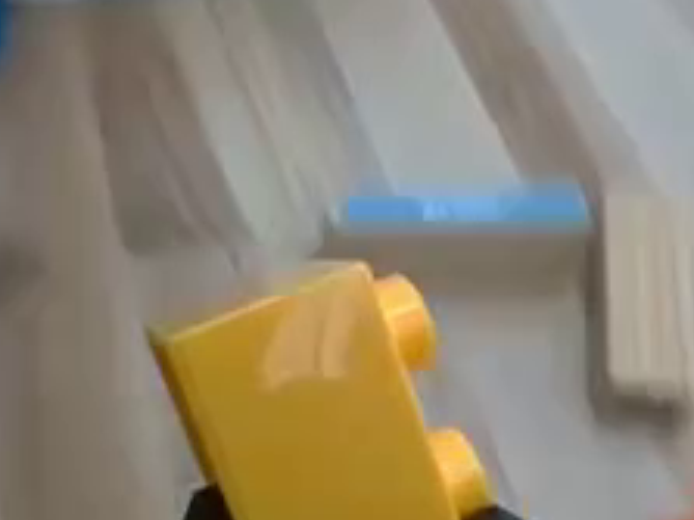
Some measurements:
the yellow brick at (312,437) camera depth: 0.087 meters
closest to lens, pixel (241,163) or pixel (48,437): pixel (48,437)
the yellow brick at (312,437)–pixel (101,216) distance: 0.239 meters
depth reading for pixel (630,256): 0.302 meters
